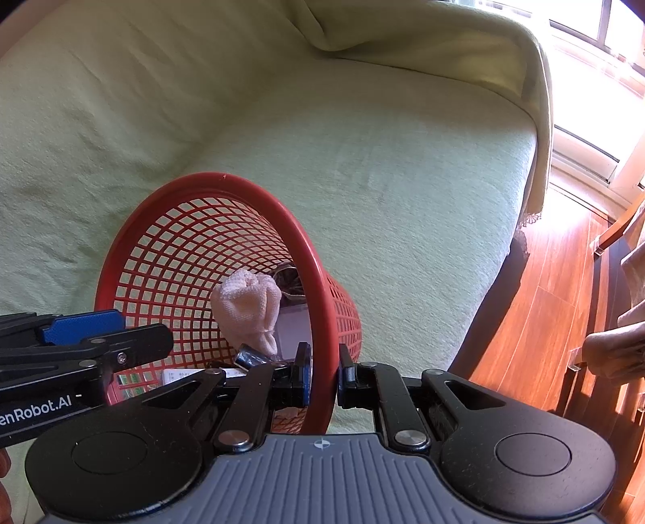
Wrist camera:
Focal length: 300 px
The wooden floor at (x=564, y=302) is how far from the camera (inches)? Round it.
I'd say 27 in.

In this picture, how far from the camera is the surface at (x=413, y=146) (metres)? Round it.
Around 0.41 m.

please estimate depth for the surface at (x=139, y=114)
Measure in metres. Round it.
It's 0.35 m away.

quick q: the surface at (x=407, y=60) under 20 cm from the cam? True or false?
False.

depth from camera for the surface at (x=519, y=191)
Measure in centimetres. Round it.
I'd say 37 cm.

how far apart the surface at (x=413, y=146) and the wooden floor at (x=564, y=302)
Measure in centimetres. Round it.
Somewhere around 70 cm.

